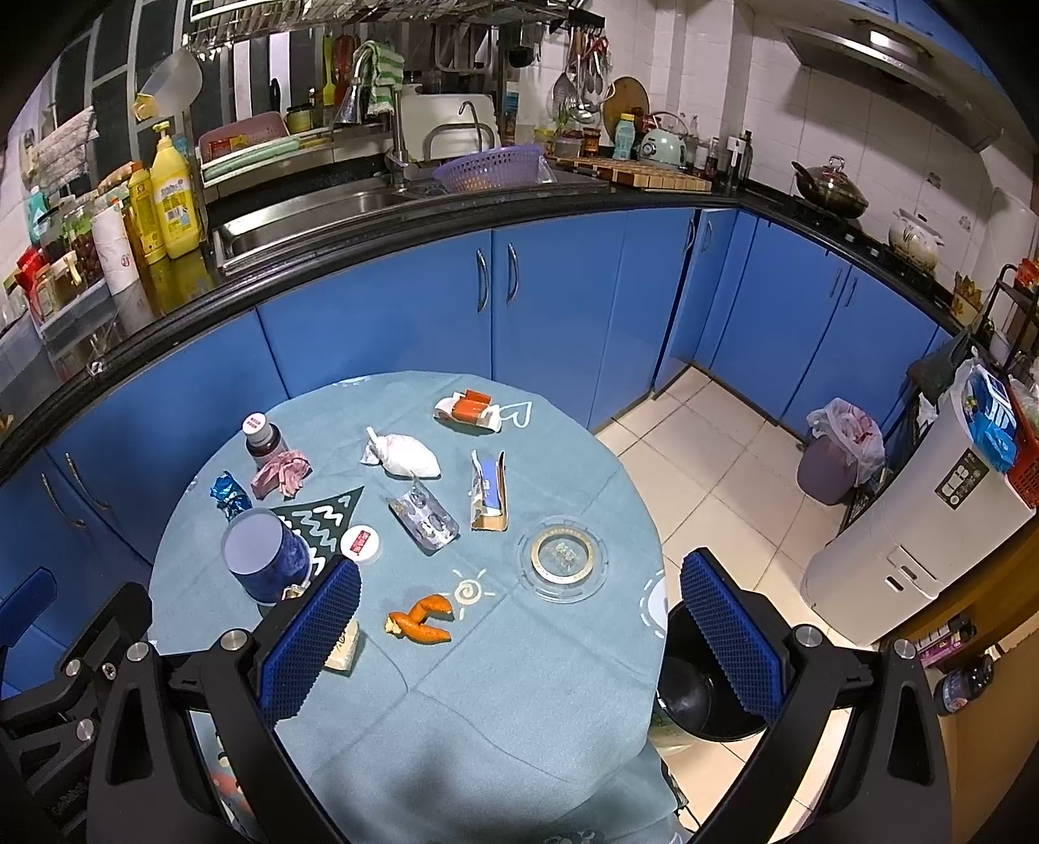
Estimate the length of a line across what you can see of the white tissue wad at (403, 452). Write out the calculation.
Real span ≈ 4.4 cm
Endpoints: (398, 475), (407, 435)
Span in pixels = √((407 − 398)² + (475 − 435)²) = 41 px
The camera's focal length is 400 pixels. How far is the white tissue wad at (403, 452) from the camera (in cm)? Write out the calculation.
Depth = focal length × real span / span in pixels = 400 × 4.4 / 41 = 42.9 cm
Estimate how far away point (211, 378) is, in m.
0.392
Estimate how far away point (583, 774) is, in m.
0.220
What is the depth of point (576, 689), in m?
0.271
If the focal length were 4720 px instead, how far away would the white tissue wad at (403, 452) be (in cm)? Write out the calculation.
Depth = focal length × real span / span in pixels = 4720 × 4.4 / 41 = 506.5 cm
